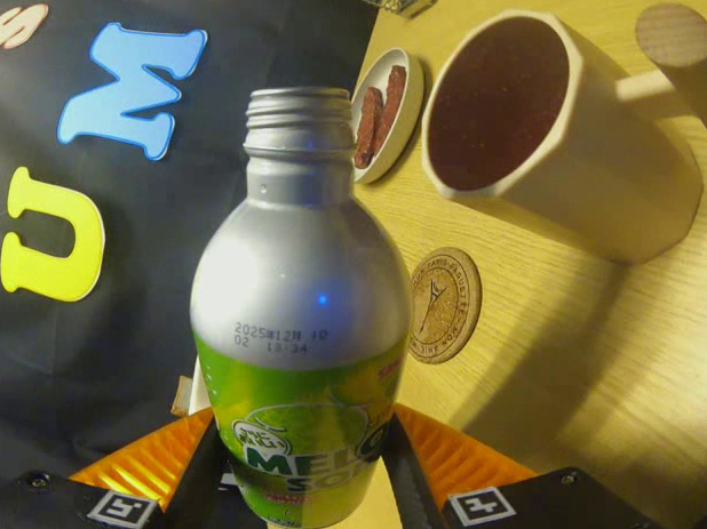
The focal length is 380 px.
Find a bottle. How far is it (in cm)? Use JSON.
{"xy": [300, 294], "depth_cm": 8.5}
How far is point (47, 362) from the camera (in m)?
0.714
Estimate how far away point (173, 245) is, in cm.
71.3
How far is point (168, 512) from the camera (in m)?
0.071
